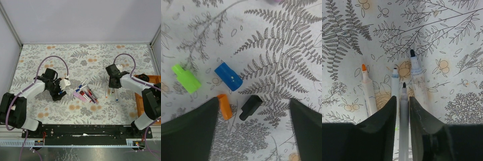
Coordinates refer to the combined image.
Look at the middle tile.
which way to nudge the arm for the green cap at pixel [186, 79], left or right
Left
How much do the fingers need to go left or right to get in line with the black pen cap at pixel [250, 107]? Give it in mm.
Left 5 millimeters
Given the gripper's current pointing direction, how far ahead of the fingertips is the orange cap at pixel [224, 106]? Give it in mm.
About 6 millimeters
